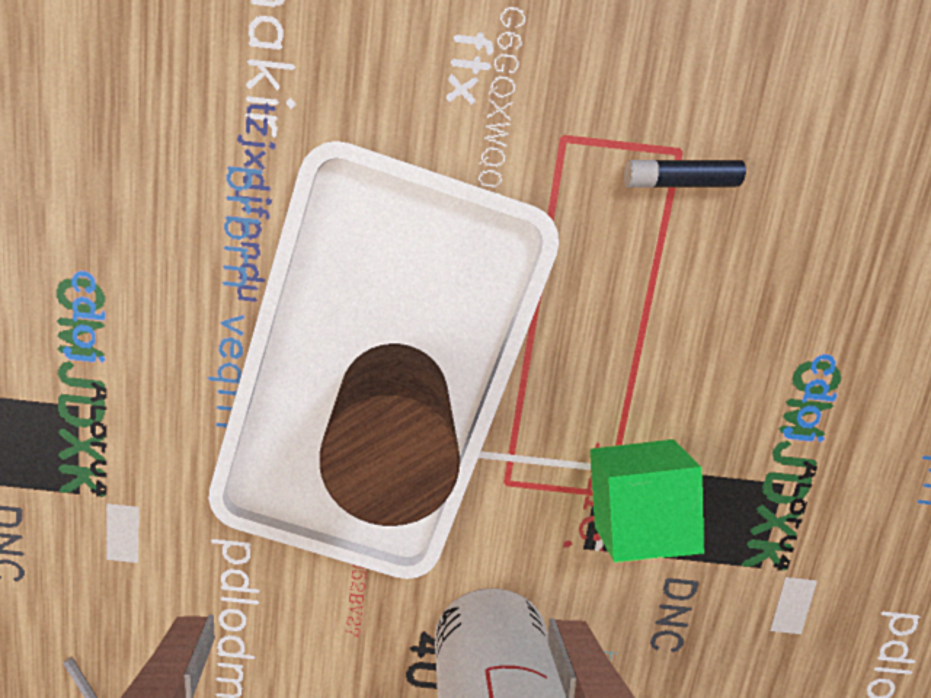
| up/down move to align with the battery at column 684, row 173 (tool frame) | Up by 9 centimeters. |
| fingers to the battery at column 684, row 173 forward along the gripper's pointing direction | 15 centimeters. |
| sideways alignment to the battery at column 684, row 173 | Right by 12 centimeters. |
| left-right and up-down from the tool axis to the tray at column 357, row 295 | Left by 1 centimeter; up by 4 centimeters. |
